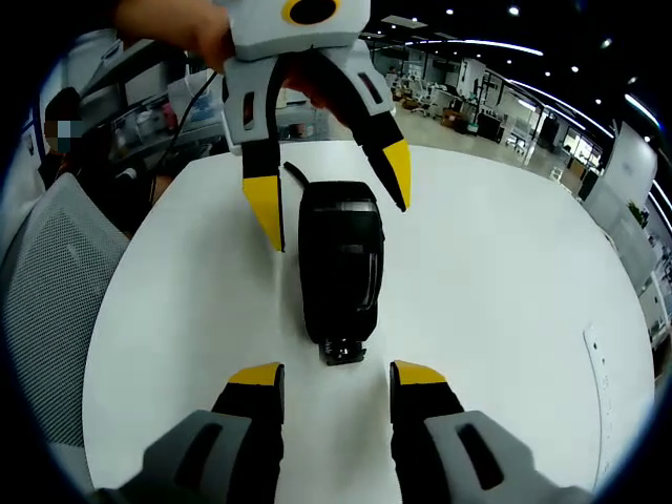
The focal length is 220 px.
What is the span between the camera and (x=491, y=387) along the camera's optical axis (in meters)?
0.121

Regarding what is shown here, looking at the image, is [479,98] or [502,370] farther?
[479,98]

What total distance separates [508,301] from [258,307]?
23.2 cm

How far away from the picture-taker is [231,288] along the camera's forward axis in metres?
0.172

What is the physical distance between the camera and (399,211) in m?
0.249

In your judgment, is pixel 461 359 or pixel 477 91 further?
pixel 477 91

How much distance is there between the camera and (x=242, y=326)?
0.151 metres

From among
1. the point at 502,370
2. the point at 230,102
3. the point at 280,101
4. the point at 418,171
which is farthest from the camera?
the point at 280,101

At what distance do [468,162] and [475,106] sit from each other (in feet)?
15.230

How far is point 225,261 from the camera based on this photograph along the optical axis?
0.623 ft

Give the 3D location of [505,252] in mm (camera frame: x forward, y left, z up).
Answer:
(218, -202, 8)

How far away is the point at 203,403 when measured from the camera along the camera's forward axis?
0.354 ft

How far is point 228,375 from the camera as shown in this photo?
0.411 feet

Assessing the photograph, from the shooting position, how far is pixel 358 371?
0.136m

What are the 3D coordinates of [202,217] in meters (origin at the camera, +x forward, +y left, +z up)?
(0.231, 0.169, 0.050)

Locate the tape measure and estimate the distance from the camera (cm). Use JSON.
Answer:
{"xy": [339, 269], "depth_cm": 11.2}

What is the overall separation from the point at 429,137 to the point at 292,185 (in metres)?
3.360

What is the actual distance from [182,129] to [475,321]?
1137 millimetres
